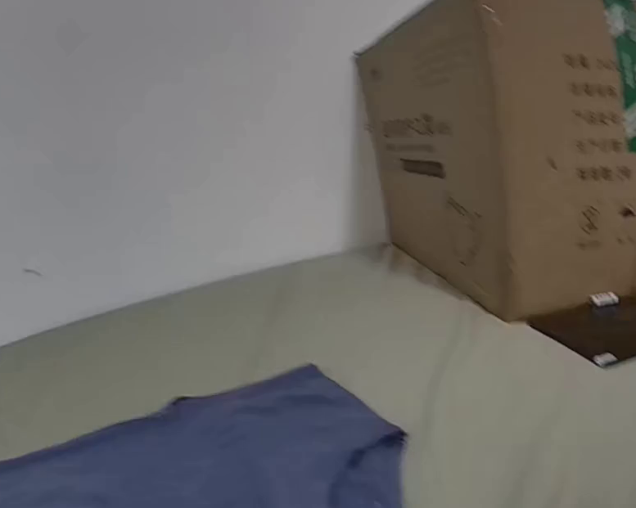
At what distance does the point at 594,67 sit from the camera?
1.947 ft

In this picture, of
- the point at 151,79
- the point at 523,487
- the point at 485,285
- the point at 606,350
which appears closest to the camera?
the point at 523,487

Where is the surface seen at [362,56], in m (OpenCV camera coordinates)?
(0.115, -0.486, 1.096)

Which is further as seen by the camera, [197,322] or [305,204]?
[305,204]

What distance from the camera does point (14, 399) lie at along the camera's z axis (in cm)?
69.0

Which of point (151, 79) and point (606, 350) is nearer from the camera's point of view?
point (606, 350)

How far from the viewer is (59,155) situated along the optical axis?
104.2 centimetres

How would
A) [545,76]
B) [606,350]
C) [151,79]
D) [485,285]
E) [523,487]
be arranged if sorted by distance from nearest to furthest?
[523,487] < [606,350] < [545,76] < [485,285] < [151,79]

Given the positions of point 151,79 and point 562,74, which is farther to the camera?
point 151,79

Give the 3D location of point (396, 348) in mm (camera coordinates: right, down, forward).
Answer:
(107, 124, 615)

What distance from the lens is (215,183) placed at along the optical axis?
1138 millimetres

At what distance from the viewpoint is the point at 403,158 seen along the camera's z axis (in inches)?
39.36

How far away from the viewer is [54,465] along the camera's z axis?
1.496ft

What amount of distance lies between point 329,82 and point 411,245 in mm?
452

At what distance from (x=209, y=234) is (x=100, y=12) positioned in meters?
0.64

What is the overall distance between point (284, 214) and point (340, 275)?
26.6cm

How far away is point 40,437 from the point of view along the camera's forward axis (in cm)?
53.2

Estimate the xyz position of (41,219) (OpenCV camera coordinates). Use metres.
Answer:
(-0.688, -0.127, 1.059)

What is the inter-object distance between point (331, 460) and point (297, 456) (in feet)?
0.11

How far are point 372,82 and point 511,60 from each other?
0.54 metres

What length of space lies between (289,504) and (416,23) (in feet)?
2.50

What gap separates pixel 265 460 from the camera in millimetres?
410

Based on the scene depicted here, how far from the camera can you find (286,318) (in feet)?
2.62
